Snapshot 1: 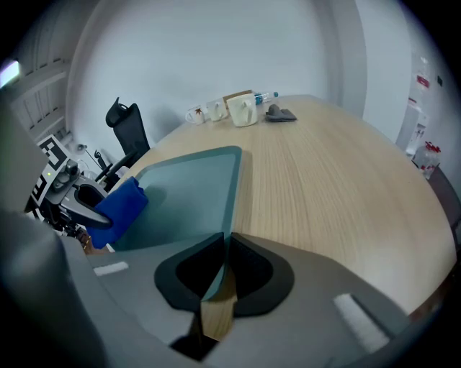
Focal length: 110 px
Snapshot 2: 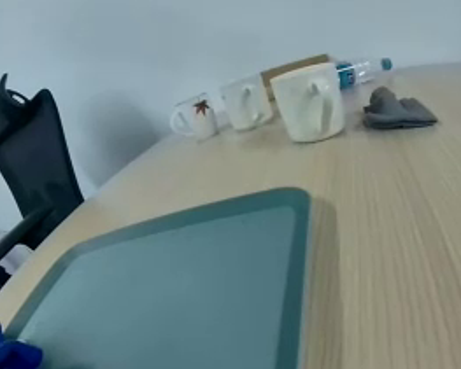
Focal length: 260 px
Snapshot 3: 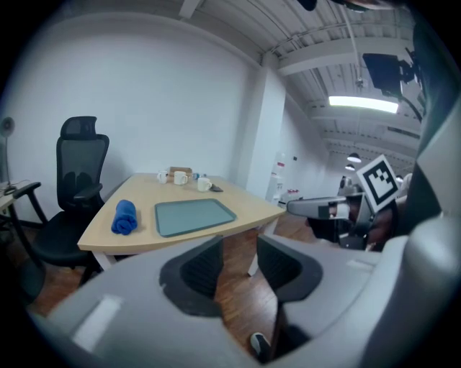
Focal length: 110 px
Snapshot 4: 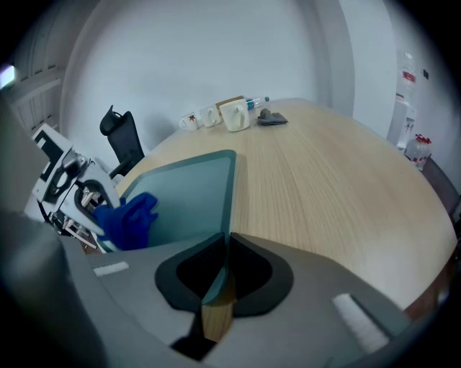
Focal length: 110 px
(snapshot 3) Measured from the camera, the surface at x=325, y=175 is 401.1 centimeters away.
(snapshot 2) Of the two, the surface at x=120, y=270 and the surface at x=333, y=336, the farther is the surface at x=120, y=270.
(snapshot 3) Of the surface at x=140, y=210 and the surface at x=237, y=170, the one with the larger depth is the surface at x=237, y=170.
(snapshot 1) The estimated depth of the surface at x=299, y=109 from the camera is 32.0 centimeters.
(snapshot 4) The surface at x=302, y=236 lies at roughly 8.2 centimeters from the camera.
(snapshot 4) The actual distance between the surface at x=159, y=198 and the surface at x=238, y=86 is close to 82.6 centimeters.
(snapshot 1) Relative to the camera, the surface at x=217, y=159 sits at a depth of 21.8 centimeters.
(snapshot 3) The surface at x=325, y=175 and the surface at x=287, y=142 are 350.1 centimeters apart.
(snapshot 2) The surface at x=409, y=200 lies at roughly 16.2 centimeters from the camera.
